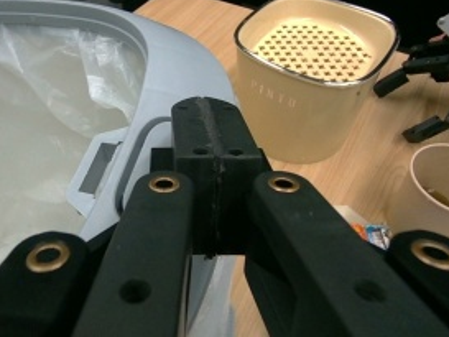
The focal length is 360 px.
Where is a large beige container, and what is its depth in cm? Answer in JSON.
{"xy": [316, 43], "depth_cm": 38.5}
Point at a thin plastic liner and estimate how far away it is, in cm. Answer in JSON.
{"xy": [60, 84], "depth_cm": 20.4}
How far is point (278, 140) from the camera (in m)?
0.39
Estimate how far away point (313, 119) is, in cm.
34.9
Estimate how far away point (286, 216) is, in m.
0.07
